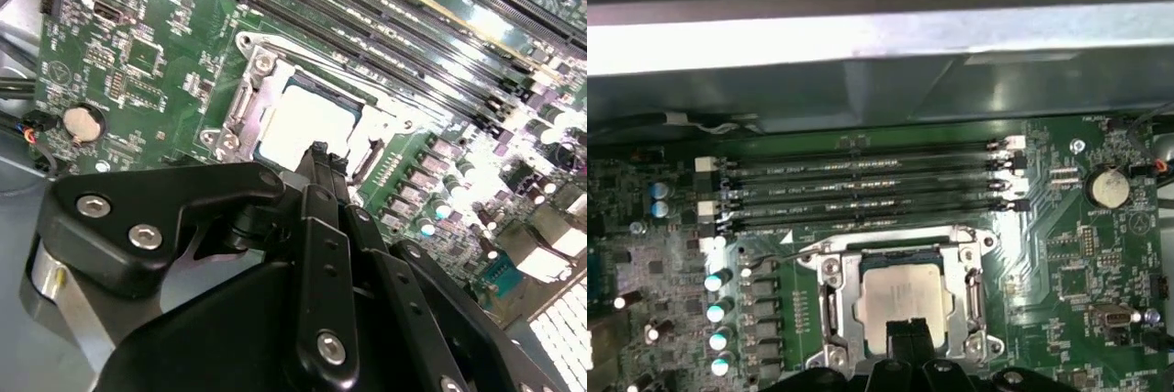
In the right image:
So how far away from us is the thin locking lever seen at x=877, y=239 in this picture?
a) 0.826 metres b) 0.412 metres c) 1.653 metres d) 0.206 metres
d
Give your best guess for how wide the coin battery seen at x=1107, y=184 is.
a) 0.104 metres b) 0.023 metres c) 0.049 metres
b
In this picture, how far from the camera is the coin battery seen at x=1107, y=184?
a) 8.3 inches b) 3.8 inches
a
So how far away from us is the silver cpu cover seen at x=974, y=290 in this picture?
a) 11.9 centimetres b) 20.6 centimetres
b
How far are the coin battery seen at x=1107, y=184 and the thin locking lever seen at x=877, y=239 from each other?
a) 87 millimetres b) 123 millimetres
b
